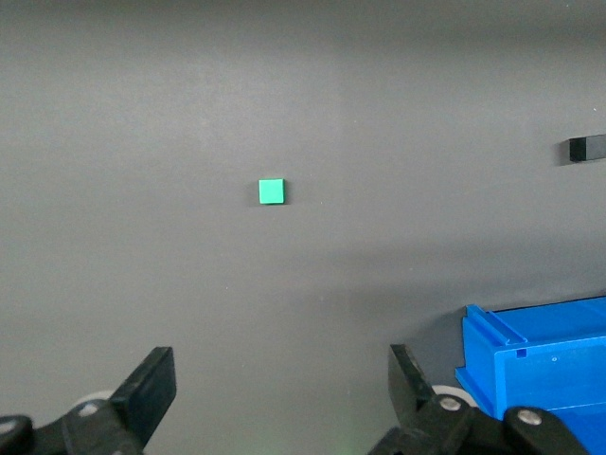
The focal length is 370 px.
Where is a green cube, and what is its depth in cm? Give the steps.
Position in the image: (270, 189)
Opposite edges: (271, 179), (272, 203)
Span in pixels = √((272 - 271)² + (203 - 179)²) = 24 px
Actual span ≈ 3.7 cm
Depth = focal length · actual span / span in pixels = 370 · 3.7 / 24 = 57.0 cm
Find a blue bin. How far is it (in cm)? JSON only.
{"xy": [518, 348], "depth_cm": 47.8}
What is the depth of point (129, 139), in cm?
56.7
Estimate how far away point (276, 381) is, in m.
0.642
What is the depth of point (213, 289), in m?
0.611
